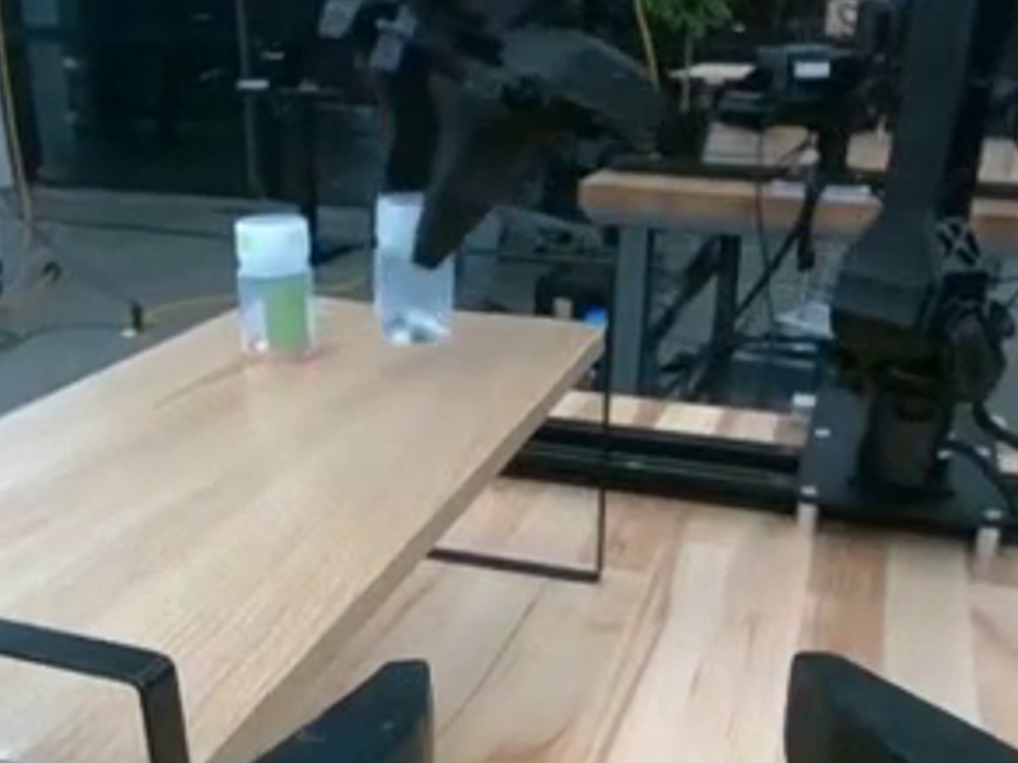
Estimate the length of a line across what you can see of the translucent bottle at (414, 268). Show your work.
Actual size ≈ 6.2 cm
Edges: (414, 197), (414, 341)
Size in pixels = 341 - 197 = 144 px
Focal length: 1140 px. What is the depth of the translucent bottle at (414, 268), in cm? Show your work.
Depth = focal length · actual size / size in pixels = 1140 · 6.2 / 144 = 49.1 cm
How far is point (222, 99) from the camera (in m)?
4.513
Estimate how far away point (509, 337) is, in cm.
56.5
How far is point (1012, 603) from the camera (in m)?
0.623
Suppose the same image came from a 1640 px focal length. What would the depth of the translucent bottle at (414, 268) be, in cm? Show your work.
Depth = focal length · actual size / size in pixels = 1640 · 6.2 / 144 = 70.6 cm
